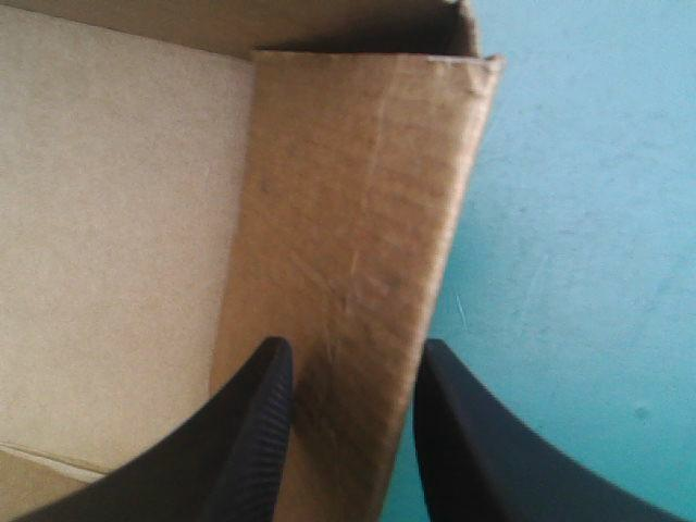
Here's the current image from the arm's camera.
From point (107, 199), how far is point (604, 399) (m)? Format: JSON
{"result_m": 0.197}
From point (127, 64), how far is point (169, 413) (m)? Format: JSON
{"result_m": 0.133}
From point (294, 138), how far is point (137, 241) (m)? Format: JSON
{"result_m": 0.091}
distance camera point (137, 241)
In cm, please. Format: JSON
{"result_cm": 20.2}
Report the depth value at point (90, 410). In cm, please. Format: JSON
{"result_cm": 21.5}
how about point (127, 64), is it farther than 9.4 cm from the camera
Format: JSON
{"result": true}
